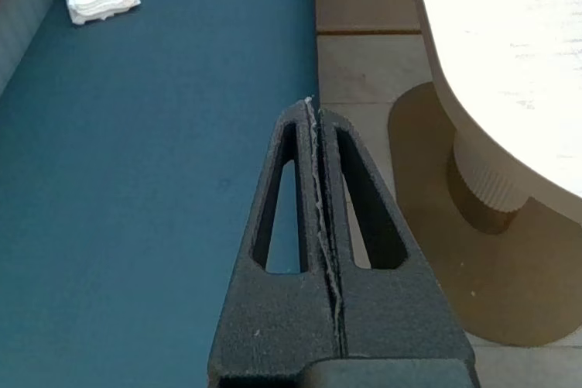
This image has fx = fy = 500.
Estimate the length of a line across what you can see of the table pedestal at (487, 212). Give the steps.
Real size ≈ 72.3 cm
Edge pixels: (420, 86), (555, 339)
Size in the image = √((555 - 420)² + (339 - 86)²) = 287 px
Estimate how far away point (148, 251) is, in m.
0.65
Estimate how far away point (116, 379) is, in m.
0.55
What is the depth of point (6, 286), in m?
0.63
